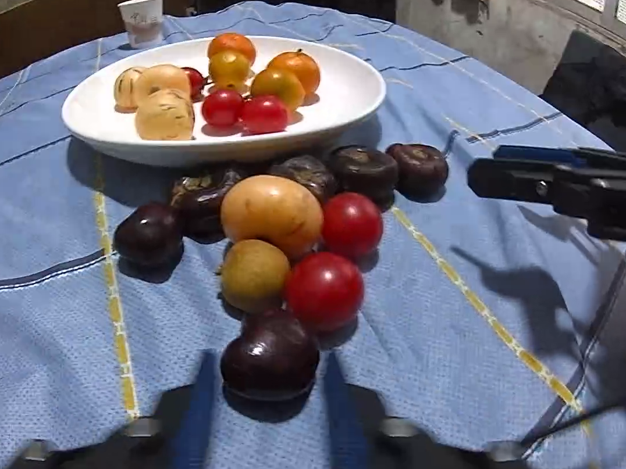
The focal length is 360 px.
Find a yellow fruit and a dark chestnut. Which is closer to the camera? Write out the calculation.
Yellow fruit: pixel (271, 214), depth ≈ 14.0 cm
Dark chestnut: pixel (270, 356), depth ≈ 11.1 cm
Comparison: 11.1 < 14.0
Answer: dark chestnut
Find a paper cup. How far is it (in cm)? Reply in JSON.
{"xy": [141, 22], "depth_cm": 42.7}
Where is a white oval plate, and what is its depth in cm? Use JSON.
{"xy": [348, 82], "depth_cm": 28.0}
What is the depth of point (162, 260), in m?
0.16
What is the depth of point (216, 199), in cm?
17.0
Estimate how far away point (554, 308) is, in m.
0.14
